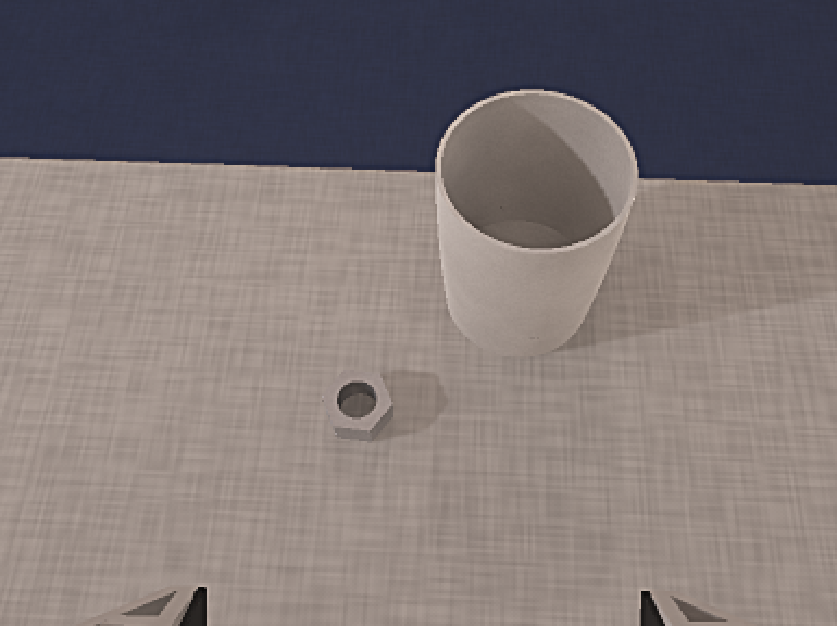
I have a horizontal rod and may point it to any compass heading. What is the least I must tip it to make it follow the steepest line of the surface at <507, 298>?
87°.
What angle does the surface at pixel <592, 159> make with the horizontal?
88°.
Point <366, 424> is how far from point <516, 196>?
7.5 centimeters.
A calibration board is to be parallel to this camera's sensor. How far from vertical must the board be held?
62°.
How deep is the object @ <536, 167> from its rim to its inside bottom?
5.2 centimeters.
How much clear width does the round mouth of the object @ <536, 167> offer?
4.4 centimeters.
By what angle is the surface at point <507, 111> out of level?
89°.
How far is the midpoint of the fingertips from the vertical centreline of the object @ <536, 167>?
10.7 centimeters.
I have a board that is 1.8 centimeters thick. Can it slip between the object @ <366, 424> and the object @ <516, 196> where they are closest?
Yes.
